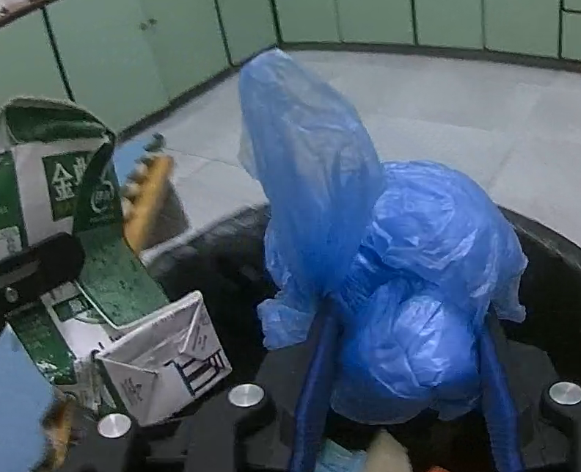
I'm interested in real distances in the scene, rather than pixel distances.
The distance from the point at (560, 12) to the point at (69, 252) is two hundred three centimetres.
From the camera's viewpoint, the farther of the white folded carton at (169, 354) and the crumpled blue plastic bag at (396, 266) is the white folded carton.
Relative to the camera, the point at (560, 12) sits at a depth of one hundred forty-nine centimetres.
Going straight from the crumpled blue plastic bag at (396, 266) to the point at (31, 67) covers two hundred centimetres.
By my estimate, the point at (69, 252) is seventeen centimetres from the camera.
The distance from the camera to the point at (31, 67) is one hundred fifty-nine centimetres.
